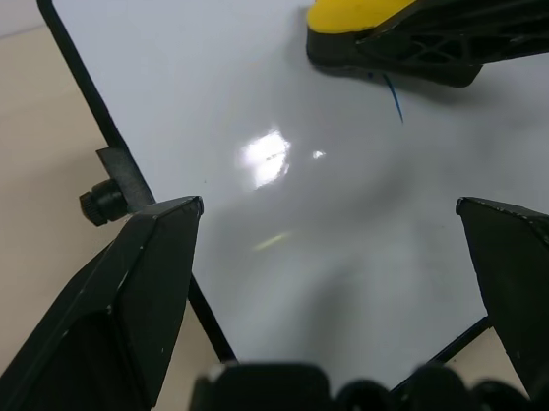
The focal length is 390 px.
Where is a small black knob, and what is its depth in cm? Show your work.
Location: (104, 204)
Opposite edges: (84, 213), (122, 194)
Size in the image = √((122 − 84)² + (213 − 194)²) = 42 px
Physical size ≈ 1.4 cm
Depth = focal length × physical size / size in the image = 390 × 1.4 / 42 = 13.0 cm
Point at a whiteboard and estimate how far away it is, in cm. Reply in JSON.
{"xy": [332, 264], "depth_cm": 14.4}
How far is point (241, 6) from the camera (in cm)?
16.0
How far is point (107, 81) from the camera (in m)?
0.138
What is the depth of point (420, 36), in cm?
12.2
